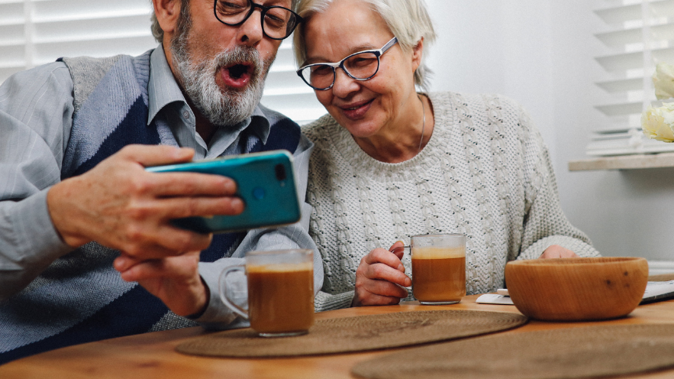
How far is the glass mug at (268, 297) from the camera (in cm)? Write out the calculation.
Edge pixels: (220, 292), (313, 292)
True span ~ 11.4 cm
Apparent span = 313 - 220 = 93 px
Focal length ~ 740 px
Depth = focal length * true span / apparent span = 740 * 11.4 / 93 = 90.7 cm
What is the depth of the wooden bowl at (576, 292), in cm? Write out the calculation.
Edge pixels: (505, 283), (646, 283)
True span ~ 17.4 cm
Apparent span = 646 - 505 = 141 px
Depth = focal length * true span / apparent span = 740 * 17.4 / 141 = 91.3 cm
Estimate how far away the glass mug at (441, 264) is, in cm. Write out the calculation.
Edge pixels: (438, 233), (438, 304)
True span ~ 11.0 cm
Apparent span = 304 - 233 = 71 px
Depth = focal length * true span / apparent span = 740 * 11.0 / 71 = 114.6 cm
